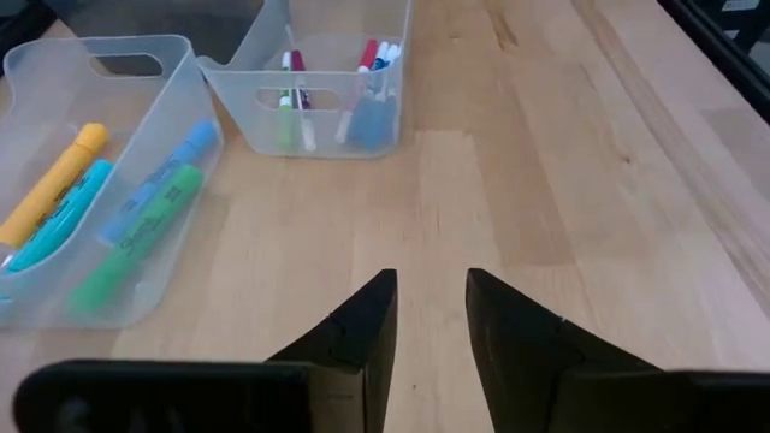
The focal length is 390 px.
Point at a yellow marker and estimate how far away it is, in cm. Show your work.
Location: (36, 206)
Endpoints: (5, 244), (103, 125)
Span in pixels = √((103 - 5)² + (244 - 125)²) = 154 px
True span ≈ 11.7 cm
Distance from the camera = focal length · true span / span in pixels = 390 · 11.7 / 154 = 29.6 cm
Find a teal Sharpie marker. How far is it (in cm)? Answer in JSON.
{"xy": [57, 229], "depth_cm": 26.6}
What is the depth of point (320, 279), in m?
0.249
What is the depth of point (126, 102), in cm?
35.6
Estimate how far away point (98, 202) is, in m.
0.185
